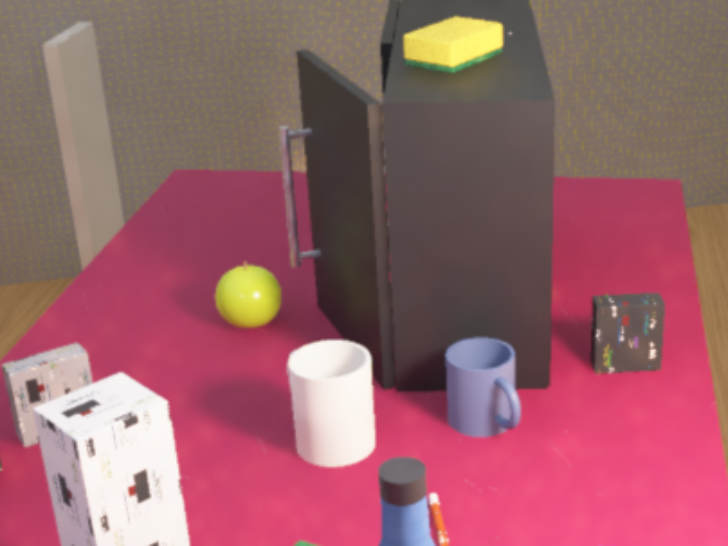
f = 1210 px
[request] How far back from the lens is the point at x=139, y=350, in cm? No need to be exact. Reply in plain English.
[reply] The range from the camera to the point at x=139, y=350 is 142 cm.
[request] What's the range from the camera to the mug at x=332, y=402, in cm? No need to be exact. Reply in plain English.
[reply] The estimated depth of the mug at x=332, y=402 from the camera is 114 cm.
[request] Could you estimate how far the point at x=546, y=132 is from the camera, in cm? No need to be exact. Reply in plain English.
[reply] Seen from the camera, the point at x=546, y=132 lies at a depth of 116 cm.
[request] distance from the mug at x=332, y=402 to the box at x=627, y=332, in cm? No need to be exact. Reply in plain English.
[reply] Measured point to point, the mug at x=332, y=402 and the box at x=627, y=332 are 35 cm apart.
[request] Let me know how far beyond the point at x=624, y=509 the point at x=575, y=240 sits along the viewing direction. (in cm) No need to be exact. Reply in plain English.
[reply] How much farther the point at x=575, y=240 is than the point at x=624, y=509 from the camera: 56 cm.
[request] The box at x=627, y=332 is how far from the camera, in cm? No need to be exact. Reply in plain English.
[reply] The distance from the camera to the box at x=627, y=332 is 128 cm.
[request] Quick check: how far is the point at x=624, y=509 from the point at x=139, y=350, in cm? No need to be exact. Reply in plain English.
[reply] distance from the point at x=624, y=509 to the point at x=139, y=350 is roughly 61 cm
